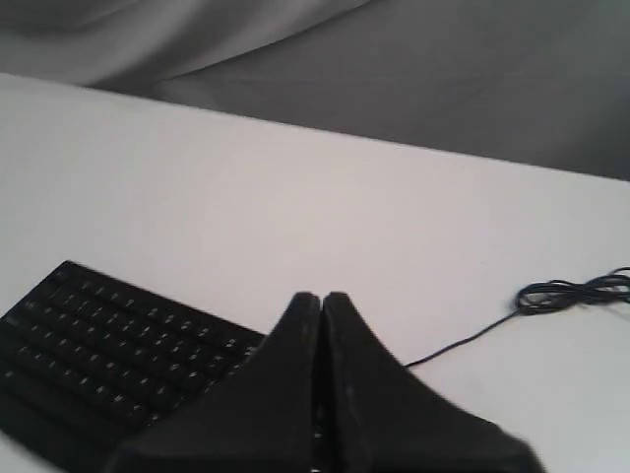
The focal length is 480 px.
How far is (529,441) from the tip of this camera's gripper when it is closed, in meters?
0.302

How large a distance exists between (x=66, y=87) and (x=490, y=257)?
2.551ft

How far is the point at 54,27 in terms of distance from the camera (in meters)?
1.233

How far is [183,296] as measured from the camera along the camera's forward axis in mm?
477

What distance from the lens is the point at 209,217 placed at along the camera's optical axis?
567 millimetres

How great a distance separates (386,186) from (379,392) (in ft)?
1.715

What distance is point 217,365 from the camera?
388 mm

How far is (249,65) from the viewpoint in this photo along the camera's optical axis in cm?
123.4

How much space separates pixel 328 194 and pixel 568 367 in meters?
0.305

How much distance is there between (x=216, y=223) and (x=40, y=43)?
1.040m

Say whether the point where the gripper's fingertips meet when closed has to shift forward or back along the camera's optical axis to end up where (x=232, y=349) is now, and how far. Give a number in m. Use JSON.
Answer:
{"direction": "forward", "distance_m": 0.280}

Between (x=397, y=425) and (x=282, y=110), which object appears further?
(x=282, y=110)

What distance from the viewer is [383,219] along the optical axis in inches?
21.28

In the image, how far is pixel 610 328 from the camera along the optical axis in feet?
1.351

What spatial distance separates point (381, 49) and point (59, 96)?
649 millimetres

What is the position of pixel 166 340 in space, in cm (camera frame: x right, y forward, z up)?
(-12.4, 40.8, -10.4)

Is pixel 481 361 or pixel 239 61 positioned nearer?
pixel 481 361

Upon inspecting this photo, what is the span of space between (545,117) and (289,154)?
64.4 centimetres

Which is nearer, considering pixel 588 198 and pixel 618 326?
pixel 618 326

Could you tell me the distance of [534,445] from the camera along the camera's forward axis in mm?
347

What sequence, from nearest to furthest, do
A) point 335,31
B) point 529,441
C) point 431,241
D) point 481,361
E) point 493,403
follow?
point 529,441 < point 493,403 < point 481,361 < point 431,241 < point 335,31

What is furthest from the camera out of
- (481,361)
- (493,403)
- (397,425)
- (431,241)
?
(431,241)

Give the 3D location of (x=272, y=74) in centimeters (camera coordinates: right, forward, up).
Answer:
(-10.6, 122.2, 35.7)

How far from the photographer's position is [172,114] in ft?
2.511

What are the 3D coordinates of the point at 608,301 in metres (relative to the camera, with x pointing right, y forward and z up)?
(0.258, 0.430, -0.074)

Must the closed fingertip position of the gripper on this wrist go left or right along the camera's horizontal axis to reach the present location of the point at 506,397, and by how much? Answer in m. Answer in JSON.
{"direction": "right", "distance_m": 0.146}

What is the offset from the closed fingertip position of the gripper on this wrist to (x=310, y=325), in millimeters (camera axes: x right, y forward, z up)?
(-2, -25, 12)
